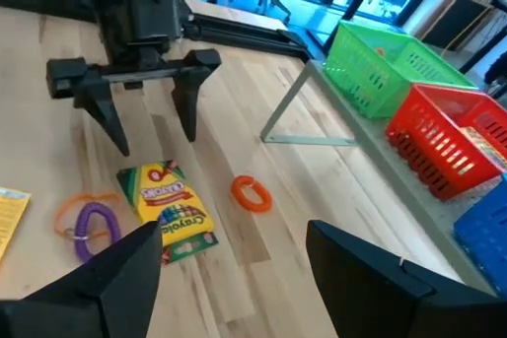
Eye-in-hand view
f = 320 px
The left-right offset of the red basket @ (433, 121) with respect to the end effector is 0.186 m right.
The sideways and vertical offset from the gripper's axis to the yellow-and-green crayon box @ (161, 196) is 0.065 m left and 0.086 m down.
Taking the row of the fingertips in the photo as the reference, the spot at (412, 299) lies below it.
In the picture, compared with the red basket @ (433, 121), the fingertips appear lower.
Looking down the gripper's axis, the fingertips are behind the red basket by 0.185 m.
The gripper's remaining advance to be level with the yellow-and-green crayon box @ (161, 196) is 0.215 m.
